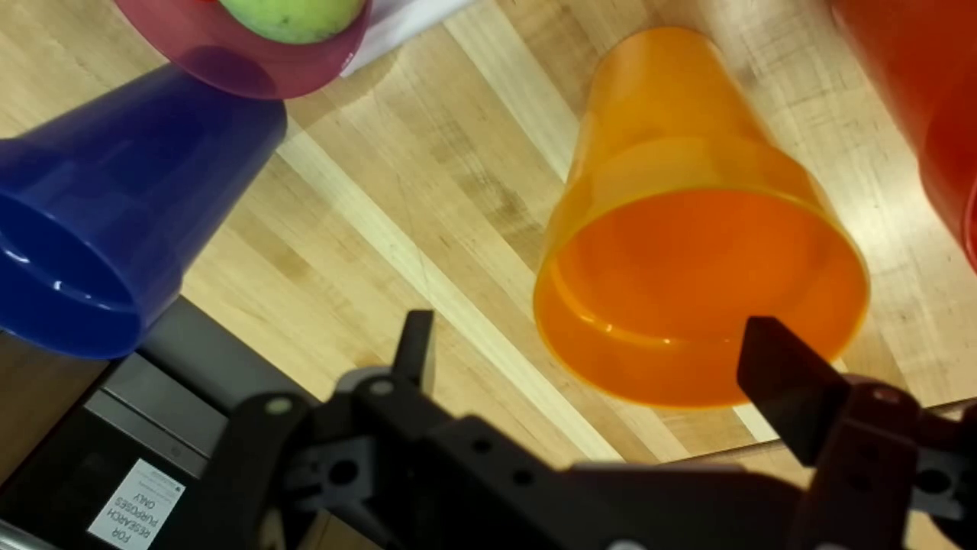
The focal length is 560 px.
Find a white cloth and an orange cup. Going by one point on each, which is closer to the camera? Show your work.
White cloth: at (398, 21), depth ≈ 25.8 cm
Orange cup: at (700, 241), depth ≈ 20.6 cm
Depths: 20.6 < 25.8
Closer to the camera: orange cup
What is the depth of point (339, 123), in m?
0.31
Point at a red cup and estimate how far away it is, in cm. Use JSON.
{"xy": [188, 27], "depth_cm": 25.7}
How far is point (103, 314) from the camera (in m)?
0.25
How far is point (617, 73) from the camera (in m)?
0.23
